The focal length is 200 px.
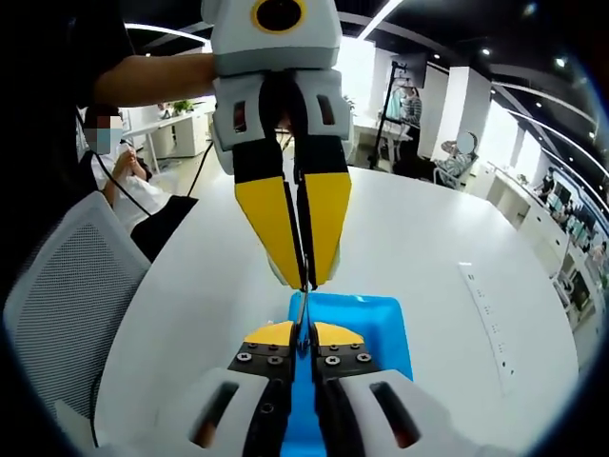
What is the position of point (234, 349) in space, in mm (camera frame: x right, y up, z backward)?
(-80, -132, -189)

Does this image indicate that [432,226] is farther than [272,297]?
Yes

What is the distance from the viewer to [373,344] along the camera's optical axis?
20.5cm

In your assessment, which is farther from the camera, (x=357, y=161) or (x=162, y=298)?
(x=357, y=161)

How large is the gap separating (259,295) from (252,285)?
20 millimetres

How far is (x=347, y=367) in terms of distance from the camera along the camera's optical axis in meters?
0.065

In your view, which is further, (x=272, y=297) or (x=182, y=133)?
(x=182, y=133)

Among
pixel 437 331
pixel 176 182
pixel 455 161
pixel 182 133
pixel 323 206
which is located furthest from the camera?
pixel 182 133

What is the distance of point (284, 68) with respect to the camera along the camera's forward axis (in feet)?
0.307

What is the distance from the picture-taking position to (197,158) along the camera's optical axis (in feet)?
8.808

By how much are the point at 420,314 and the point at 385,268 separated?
9.7cm

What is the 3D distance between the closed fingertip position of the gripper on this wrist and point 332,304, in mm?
86

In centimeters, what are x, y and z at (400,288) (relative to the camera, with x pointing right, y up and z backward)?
(14.6, -8.6, -27.9)

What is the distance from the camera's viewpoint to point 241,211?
1.304 ft

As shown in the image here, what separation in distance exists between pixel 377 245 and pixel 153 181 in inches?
42.34

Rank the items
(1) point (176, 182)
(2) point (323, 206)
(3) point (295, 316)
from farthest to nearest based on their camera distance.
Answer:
(1) point (176, 182) → (3) point (295, 316) → (2) point (323, 206)

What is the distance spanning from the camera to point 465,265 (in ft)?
1.069

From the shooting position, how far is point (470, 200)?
62.5 cm

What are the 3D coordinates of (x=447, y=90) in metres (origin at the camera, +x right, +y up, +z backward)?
(2.845, 2.842, -2.492)

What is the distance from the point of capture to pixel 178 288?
0.239 meters

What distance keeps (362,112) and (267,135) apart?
3997 mm

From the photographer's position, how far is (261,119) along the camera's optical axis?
88 mm

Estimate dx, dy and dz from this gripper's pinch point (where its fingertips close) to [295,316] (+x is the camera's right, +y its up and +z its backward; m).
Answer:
(-0.014, -0.019, -0.057)

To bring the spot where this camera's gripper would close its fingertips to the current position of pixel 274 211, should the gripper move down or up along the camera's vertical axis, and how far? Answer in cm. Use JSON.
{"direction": "up", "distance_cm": 7.0}

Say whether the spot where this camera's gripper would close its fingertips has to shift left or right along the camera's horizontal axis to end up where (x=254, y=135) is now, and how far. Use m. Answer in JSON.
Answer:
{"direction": "left", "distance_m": 0.028}

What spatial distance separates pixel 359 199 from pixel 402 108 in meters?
1.519

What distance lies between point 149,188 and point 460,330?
1.107 metres
